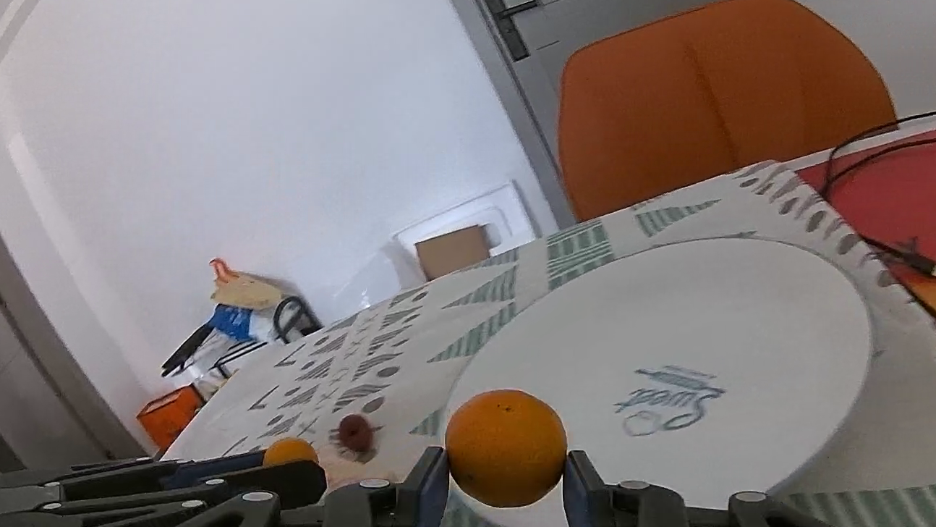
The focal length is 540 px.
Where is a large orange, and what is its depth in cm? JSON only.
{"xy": [503, 439], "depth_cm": 13.5}
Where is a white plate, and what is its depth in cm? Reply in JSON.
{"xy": [704, 367], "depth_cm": 25.9}
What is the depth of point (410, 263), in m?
1.796
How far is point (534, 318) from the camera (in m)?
0.319
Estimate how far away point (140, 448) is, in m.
2.329
